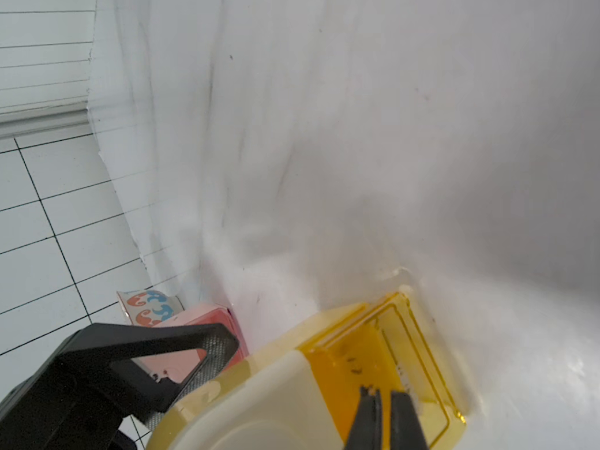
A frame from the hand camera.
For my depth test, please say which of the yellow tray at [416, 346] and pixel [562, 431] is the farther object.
the yellow tray at [416, 346]
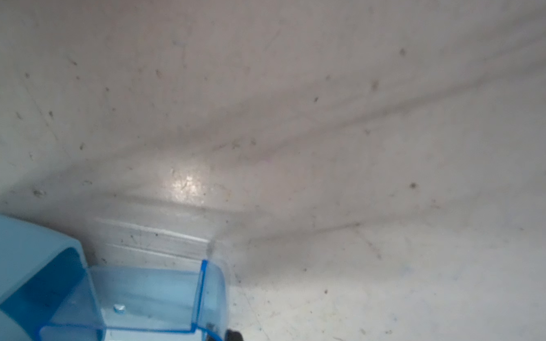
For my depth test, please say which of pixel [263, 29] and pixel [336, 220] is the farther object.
pixel [336, 220]
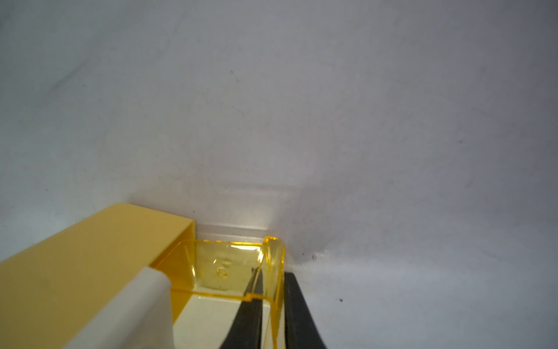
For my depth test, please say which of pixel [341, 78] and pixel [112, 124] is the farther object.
pixel [112, 124]
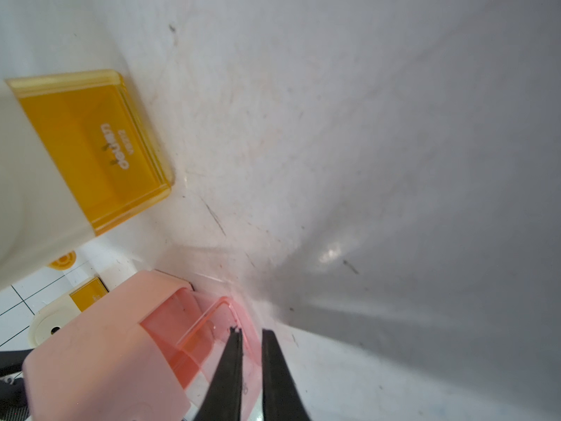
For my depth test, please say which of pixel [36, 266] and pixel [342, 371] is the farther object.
pixel [342, 371]
